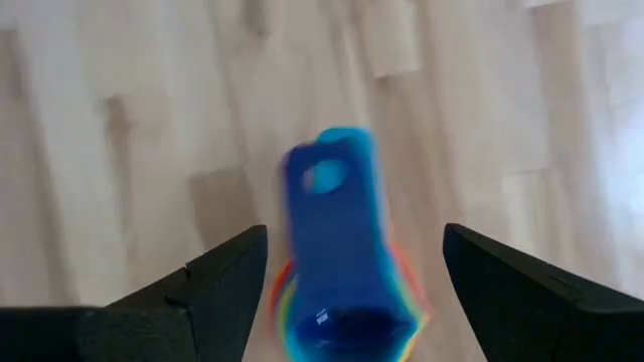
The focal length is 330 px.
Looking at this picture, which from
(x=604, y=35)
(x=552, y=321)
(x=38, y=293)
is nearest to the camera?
(x=552, y=321)

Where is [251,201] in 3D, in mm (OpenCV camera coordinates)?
(-54, 14, 228)

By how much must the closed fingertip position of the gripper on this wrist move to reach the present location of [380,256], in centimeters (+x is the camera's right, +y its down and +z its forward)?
(1.6, 1.9, 5.4)

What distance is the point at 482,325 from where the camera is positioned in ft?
0.275

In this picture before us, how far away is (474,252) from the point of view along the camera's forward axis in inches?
3.38

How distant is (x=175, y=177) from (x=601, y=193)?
1.028ft

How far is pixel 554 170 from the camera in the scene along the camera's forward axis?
0.795 ft

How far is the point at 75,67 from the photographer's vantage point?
0.220 m

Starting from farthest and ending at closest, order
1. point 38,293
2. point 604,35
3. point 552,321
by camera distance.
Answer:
point 604,35, point 38,293, point 552,321

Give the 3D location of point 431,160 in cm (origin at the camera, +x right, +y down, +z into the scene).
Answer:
(7.5, -1.5, 23.6)

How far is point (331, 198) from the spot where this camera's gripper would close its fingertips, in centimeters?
5.6

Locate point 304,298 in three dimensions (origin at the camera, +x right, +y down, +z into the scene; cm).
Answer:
(-1.1, 5.7, 15.9)

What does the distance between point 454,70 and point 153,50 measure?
214 mm

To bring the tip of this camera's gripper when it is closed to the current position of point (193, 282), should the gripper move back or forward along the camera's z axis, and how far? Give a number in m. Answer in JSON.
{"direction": "back", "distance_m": 0.043}

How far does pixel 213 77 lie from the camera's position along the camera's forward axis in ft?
0.742

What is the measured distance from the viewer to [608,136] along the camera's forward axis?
245 mm

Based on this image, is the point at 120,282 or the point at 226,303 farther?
the point at 120,282

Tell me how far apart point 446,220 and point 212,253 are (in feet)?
0.637

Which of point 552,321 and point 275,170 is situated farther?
point 275,170

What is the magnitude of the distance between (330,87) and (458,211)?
12.9 centimetres

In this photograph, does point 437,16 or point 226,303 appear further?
point 437,16

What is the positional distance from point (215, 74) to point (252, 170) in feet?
0.234

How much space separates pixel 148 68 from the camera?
22.3cm

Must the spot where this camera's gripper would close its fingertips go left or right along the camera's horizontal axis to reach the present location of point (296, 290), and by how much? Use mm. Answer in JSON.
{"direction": "left", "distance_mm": 26}

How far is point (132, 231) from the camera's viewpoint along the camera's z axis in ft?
0.732

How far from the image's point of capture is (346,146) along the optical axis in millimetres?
166

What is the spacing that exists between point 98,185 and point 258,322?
0.145 meters
